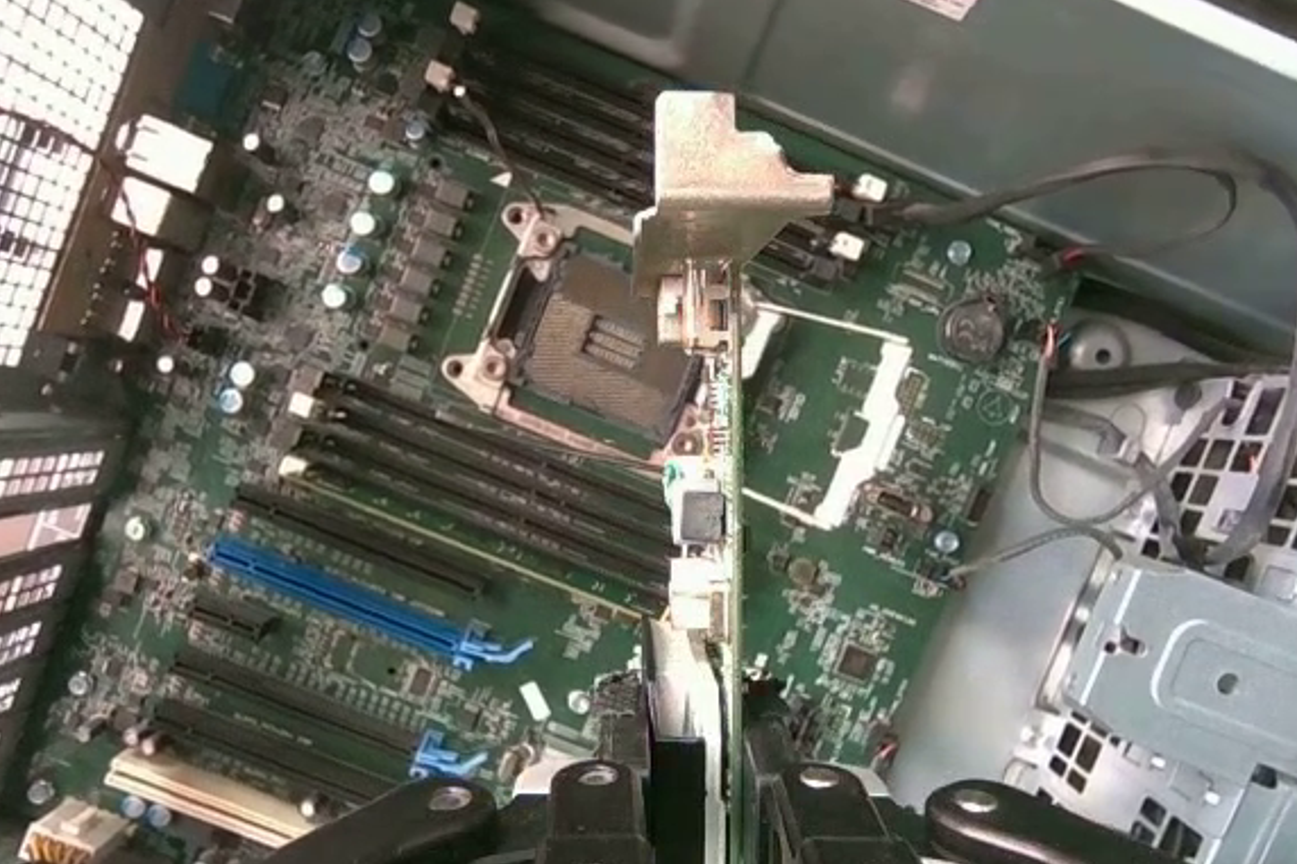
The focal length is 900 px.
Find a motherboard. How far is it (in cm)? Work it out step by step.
Location: (402, 522)
Edge pixels: (128, 356), (927, 639)
Span in the image = √((927 − 128)² + (639 − 356)²) = 848 px
Physical span ≈ 29.3 cm
Depth = focal length × physical span / span in the image = 900 × 29.3 / 848 = 31.1 cm
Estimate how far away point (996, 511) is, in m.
0.32
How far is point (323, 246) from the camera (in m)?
0.30
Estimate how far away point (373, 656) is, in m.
0.31
